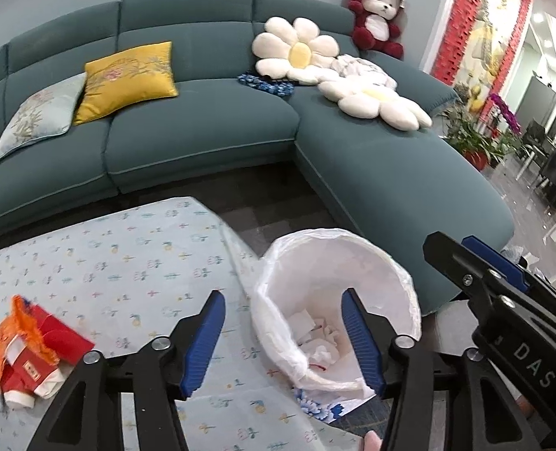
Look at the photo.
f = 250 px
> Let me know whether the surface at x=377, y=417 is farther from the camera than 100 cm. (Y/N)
N
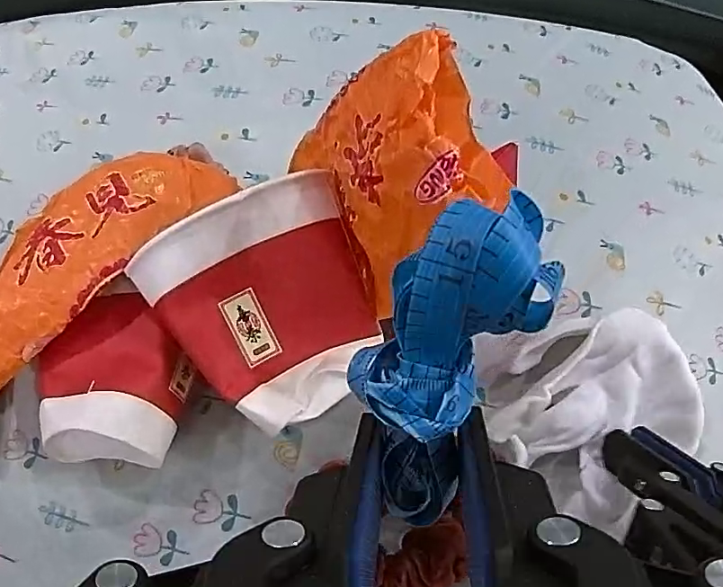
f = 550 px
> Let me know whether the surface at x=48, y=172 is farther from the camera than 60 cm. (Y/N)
N
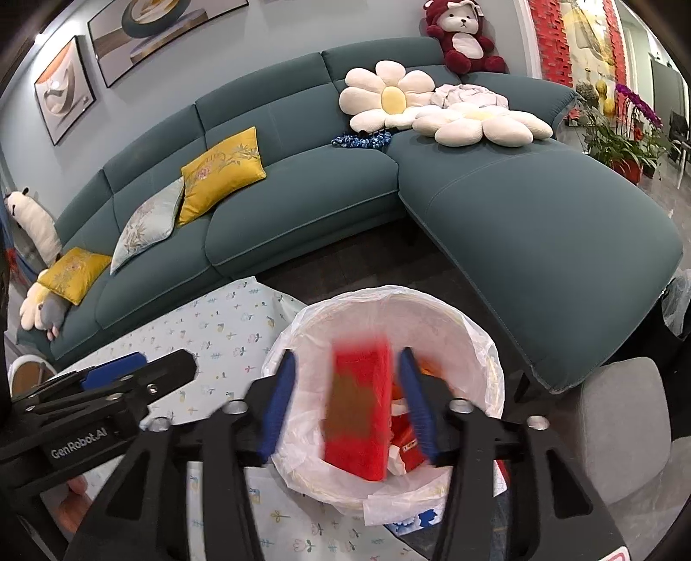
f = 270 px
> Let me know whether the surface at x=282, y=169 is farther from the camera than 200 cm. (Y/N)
N
